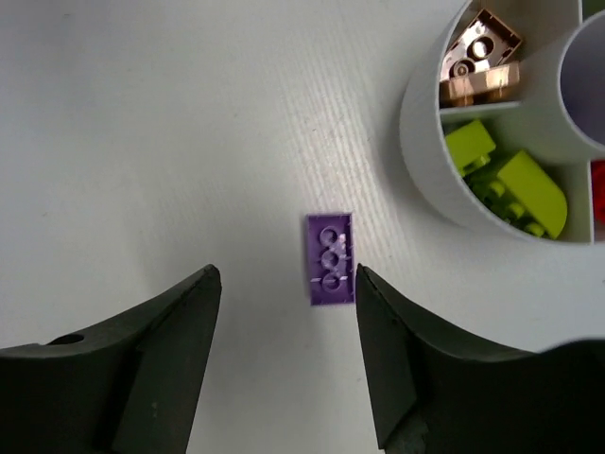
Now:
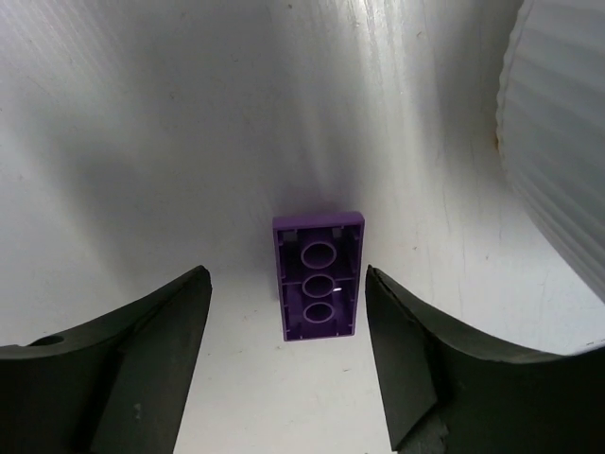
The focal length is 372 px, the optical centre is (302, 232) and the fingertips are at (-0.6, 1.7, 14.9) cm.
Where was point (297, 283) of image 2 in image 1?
[317, 257]
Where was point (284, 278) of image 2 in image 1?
[310, 250]
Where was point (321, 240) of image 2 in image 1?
[330, 225]
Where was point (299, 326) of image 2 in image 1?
[319, 294]
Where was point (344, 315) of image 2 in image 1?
[348, 286]
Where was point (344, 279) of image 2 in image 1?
[345, 255]
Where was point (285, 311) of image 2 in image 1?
[310, 281]
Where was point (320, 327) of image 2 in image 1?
[333, 295]
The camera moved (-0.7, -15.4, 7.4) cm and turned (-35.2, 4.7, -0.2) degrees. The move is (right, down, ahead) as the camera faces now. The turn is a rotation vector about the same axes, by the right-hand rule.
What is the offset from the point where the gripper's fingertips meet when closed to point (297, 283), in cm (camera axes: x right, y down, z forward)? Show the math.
Same point in image 1: (317, 257)
Lens distortion: small
Corrected for the turn = (317, 257) rotated by (35.2, -4.7, 0.2) degrees = (286, 5)
Disparity in y = 5 - 283 = -278 px
Pixels from centre = 5 - 232 = -227 px
Depth = (focal length * move down - pixels from centre * move ahead) / disparity = (372 * (-15.4) - (-227) * 7.4) / (-278) = (-5728.8 - (-1679.8)) / (-278) = -4049 / (-278) = 14.6 cm
Right of the camera = (x - centre x) * depth / focal length = (297 - 302) * 14.6 / 372 = -0.2 cm
Down from the camera = (y - centre y) * depth / focal length = (283 - 232) * 14.6 / 372 = 2.0 cm
Offset = (right, down, depth) - fingertips = (-0.2, 2.0, 14.6) - (-0.6, 1.7, 14.9) = (0.4, 0.3, -0.3) cm
Between the fingers? yes
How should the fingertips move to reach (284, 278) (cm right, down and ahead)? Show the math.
Same point in image 1: (310, 250)
Lens distortion: small
Corrected for the turn = (310, 250) rotated by (35.2, -4.7, 0.2) degrees = (277, -5)
Disparity in y = -5 - 278 = -283 px
Pixels from centre = -5 - 232 = -237 px
Depth = (focal length * move down - pixels from centre * move ahead) / disparity = (372 * (-15.4) - (-237) * 7.4) / (-283) = (-5728.8 - (-1753.8)) / (-283) = -3975 / (-283) = 14.0 cm
Right of the camera = (x - centre x) * depth / focal length = (284 - 302) * 14.0 / 372 = -0.7 cm
Down from the camera = (y - centre y) * depth / focal length = (278 - 232) * 14.0 / 372 = 1.7 cm
Offset = (right, down, depth) - fingertips = (-0.7, 1.7, 14.0) - (-0.6, 1.7, 14.9) = (-0.1, 0.0, -0.9) cm
Between the fingers? yes
